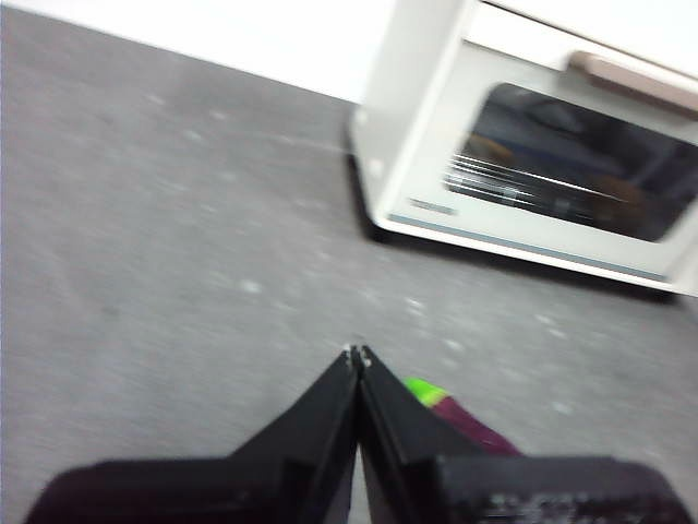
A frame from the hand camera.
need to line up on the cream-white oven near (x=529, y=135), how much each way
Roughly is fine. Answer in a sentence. You'd go 13 centimetres right and 3 centimetres up.
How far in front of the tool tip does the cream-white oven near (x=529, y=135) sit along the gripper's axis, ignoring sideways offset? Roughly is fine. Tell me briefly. 27 centimetres in the pointing direction.
